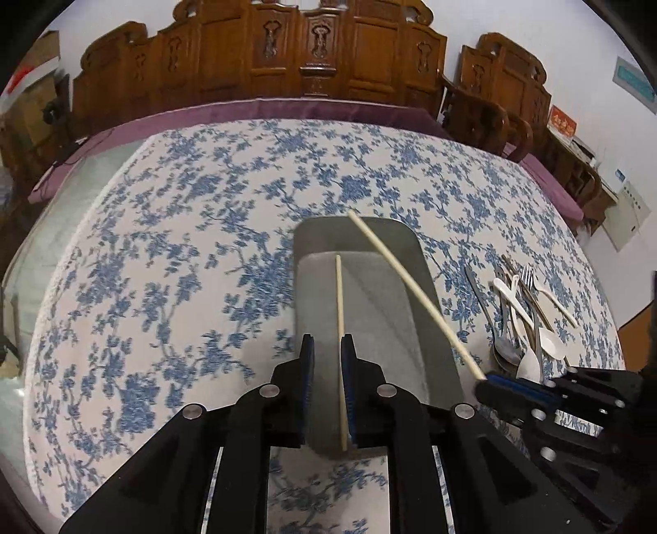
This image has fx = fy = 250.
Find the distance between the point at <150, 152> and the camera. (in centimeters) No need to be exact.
40 cm

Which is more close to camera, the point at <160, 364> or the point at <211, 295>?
the point at <160, 364>

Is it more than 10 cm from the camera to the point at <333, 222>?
yes

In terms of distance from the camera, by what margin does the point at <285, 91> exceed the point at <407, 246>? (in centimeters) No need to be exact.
64 cm

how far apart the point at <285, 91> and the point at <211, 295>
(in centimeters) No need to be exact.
109 cm

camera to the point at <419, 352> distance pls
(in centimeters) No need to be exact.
23 cm

